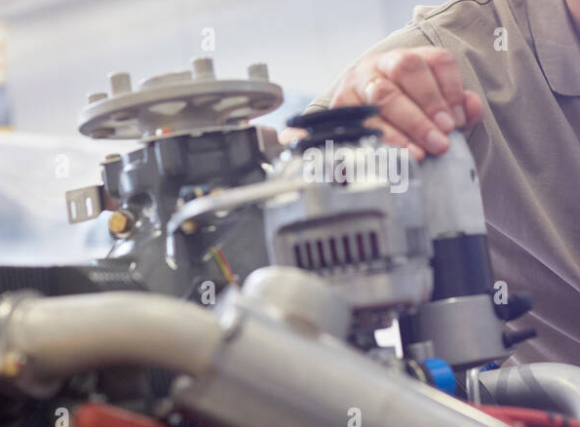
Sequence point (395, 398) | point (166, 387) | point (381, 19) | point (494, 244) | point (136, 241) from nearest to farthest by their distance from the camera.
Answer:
1. point (395, 398)
2. point (166, 387)
3. point (136, 241)
4. point (494, 244)
5. point (381, 19)

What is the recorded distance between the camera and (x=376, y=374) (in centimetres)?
57

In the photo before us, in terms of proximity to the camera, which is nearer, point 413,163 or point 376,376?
point 376,376

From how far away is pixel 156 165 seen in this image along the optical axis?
827 millimetres

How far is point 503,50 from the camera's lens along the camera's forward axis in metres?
1.37

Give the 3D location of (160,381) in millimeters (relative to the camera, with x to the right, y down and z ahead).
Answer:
(-77, 100, 672)

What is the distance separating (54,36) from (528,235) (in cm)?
495

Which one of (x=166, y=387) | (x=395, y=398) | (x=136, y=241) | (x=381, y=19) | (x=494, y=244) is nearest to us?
(x=395, y=398)

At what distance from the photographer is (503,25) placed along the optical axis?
1.39 m

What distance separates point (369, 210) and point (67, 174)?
3563 mm

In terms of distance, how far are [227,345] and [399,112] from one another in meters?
0.32

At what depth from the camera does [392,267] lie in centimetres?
72

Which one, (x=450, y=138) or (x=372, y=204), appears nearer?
(x=372, y=204)

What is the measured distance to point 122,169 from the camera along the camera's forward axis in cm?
87

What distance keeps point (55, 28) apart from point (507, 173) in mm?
4930

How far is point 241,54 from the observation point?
17.6ft

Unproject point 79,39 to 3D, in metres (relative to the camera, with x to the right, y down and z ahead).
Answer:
(-1.08, -0.90, 5.82)

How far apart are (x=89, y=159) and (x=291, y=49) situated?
4.49 feet

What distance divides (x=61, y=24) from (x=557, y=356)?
16.4ft

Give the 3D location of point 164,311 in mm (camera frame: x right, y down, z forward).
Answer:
(-64, 50, 573)

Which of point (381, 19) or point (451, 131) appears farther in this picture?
point (381, 19)

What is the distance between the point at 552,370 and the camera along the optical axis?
3.03 feet

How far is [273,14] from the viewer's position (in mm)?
5275
